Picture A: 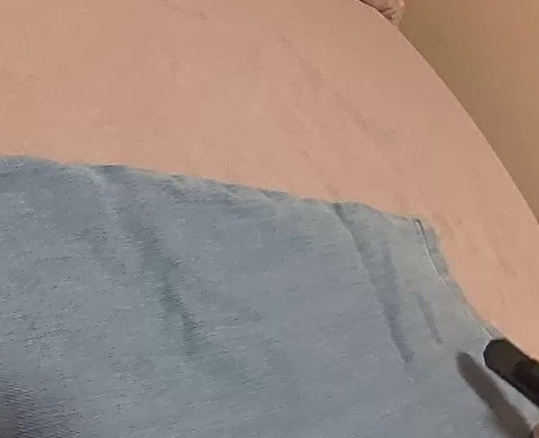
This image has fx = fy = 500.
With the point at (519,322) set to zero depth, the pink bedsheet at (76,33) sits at -13.6 centimeters.
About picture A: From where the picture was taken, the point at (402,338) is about 22.0 centimeters away.
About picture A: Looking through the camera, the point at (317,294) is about 19.8 centimeters away.
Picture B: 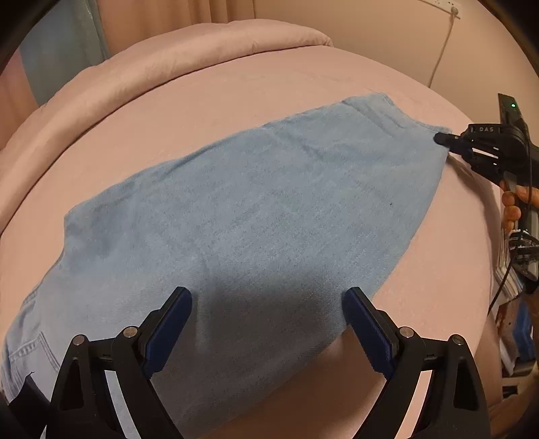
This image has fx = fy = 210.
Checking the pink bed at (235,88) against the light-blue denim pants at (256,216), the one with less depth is the light-blue denim pants.
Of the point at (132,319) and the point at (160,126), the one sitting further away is the point at (160,126).
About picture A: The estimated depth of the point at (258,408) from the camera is 14.8 centimeters.
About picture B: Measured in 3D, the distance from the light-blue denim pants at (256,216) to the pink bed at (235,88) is 26.5 centimeters.
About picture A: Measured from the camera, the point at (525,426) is 24.2 centimeters away.
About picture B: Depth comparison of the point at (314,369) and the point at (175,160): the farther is the point at (175,160).
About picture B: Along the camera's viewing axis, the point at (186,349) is 11.0 centimeters out.
